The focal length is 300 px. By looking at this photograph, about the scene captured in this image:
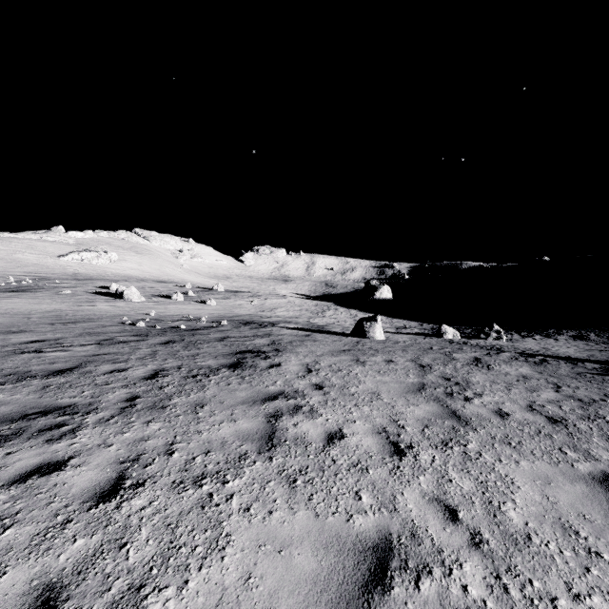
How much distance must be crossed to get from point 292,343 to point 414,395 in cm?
637

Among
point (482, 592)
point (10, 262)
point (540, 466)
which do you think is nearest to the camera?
point (482, 592)

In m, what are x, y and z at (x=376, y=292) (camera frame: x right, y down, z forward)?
(9.58, -1.59, 40.59)

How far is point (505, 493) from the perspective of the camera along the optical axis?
4.23m

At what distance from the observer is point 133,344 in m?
10.7

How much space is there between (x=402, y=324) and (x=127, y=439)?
28.0 meters

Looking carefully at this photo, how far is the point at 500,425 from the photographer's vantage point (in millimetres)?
6203

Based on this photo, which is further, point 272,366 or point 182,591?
point 272,366

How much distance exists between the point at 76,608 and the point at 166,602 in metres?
0.67

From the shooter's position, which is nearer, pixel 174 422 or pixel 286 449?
pixel 286 449

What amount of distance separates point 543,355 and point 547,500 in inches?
464

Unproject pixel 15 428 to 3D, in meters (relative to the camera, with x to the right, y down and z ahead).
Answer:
(-4.53, 1.95, 4.77)

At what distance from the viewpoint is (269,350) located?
36.7 ft

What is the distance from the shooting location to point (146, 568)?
108 inches

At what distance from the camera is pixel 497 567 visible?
10.2 feet

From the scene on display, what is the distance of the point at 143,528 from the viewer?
3.15m

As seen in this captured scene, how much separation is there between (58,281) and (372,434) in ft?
135

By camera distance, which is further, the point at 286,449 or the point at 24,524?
the point at 286,449

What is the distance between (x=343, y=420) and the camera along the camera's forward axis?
5.98 meters

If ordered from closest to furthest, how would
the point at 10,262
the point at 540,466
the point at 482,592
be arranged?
1. the point at 482,592
2. the point at 540,466
3. the point at 10,262

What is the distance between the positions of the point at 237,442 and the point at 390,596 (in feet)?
9.45

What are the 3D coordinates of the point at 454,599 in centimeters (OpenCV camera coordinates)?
(135, 265, 274)

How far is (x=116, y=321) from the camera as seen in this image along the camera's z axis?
1599 centimetres
